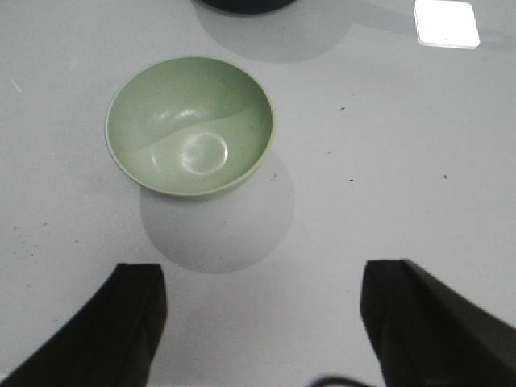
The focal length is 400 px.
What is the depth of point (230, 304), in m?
0.316
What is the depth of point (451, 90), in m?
0.417
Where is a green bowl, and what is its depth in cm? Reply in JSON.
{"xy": [190, 128], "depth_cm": 38.4}
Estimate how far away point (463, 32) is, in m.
0.455
